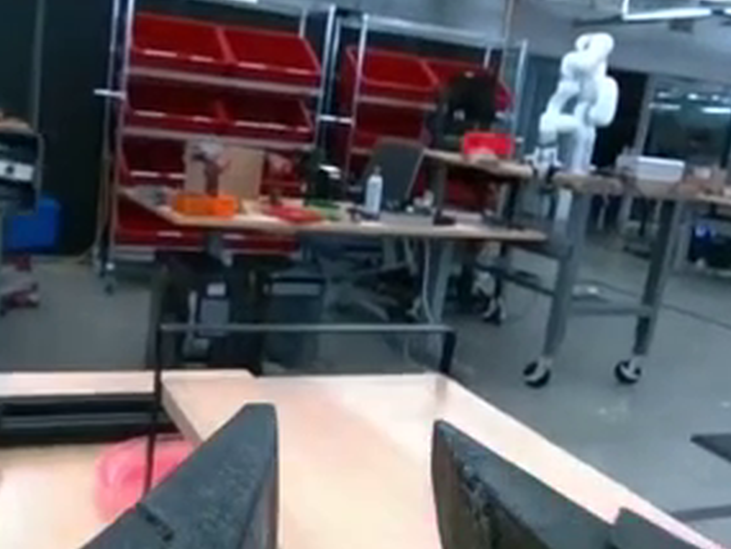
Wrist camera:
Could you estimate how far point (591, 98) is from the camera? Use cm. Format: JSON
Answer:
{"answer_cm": 348.8}
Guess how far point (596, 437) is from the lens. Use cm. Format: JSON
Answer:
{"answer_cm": 325.7}
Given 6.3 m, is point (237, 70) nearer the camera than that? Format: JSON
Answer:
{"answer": true}
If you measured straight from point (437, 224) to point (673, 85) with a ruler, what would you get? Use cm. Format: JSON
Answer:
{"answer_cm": 289.5}
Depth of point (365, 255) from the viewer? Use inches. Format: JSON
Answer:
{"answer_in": 157.0}
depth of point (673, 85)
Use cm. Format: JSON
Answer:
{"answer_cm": 567.7}
